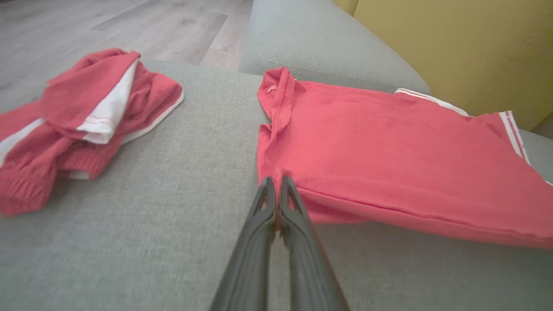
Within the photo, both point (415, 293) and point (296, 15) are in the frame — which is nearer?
point (415, 293)

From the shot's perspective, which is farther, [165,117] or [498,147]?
[498,147]

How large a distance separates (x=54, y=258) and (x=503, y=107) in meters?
0.893

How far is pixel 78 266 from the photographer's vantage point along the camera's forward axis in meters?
0.129

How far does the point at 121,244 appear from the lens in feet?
0.465

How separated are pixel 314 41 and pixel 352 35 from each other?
0.221 meters

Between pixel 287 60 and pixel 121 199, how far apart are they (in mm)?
484

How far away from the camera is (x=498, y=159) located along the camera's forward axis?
270 mm

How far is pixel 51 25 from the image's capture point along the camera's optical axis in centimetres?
117.3

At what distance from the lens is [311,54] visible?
54.8cm

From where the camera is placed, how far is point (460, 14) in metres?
0.590

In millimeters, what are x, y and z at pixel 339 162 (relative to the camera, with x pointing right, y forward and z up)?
(62, 207, 2)

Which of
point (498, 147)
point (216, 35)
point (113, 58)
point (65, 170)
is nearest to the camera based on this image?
point (65, 170)

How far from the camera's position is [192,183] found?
18.2 cm

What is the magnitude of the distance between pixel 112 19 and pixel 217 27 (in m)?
0.719

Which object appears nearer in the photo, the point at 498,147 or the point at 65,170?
the point at 65,170

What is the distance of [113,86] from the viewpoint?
181 millimetres

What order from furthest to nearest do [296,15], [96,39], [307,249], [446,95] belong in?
1. [96,39]
2. [296,15]
3. [446,95]
4. [307,249]

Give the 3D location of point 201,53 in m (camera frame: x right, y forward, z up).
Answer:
(-0.455, 1.256, 0.672)

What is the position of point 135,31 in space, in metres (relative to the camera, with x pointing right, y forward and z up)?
(-0.908, 1.308, 0.854)

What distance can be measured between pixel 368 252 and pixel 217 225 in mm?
122

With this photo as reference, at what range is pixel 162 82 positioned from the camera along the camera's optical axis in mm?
239

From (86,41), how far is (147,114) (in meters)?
1.436
